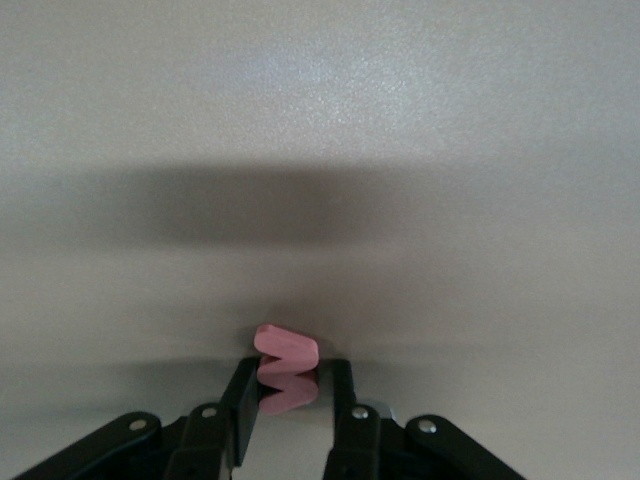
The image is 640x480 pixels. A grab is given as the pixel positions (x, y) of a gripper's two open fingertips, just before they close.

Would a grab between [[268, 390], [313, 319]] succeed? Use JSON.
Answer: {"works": false, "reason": "finger_hits_object"}

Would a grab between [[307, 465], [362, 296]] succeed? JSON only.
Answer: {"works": false, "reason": "slips"}

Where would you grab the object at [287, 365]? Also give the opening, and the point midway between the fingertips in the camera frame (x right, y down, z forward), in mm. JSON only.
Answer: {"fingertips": [[235, 369], [347, 360]], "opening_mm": 45, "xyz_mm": [-12, 49, 154]}

